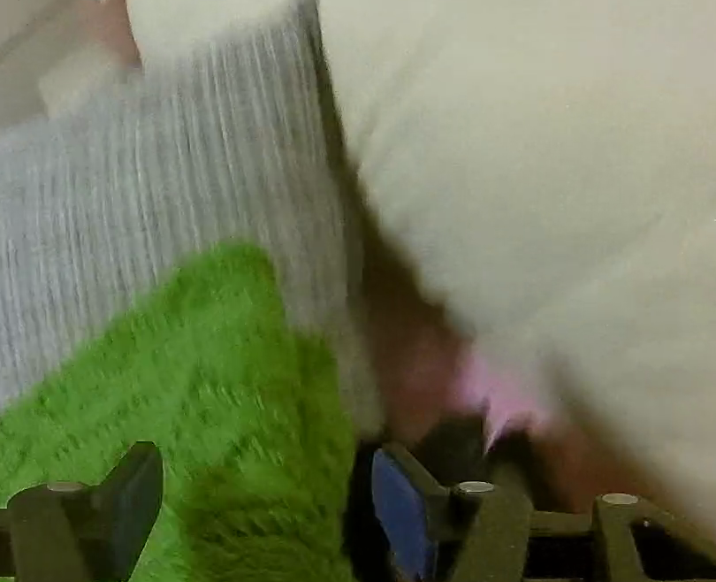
Estimate the true distance between point (290,263) and point (327,130). Use a full sentence. Point (290,263) and point (327,130) sit about 0.109 m from each other.
Estimate the true distance between point (655,190) and point (122,4). Use a full sentence. Point (655,190) and point (122,4) sit about 1.019 m from each other.
Estimate the true distance between point (617,417) and point (410,289). Use a full sentence. Point (617,417) and point (410,289) sit about 0.188 m from each other.
What's the additional depth of point (327,130) compared with point (600,22)? Use a full sentence. The additional distance from the camera to point (327,130), beyond point (600,22), is 0.190 m.
Give the depth of point (410,289) relative to the camera. Use a full sentence. The depth of point (410,289) is 0.462 m.
Depth to point (290,263), please. Use a full sentence. From the viewpoint of this photo, point (290,263) is 0.423 m away.
Tell me the distance from the viewpoint to point (617,417). Use a full sentence. In this image, the depth of point (617,417) is roughly 0.313 m.
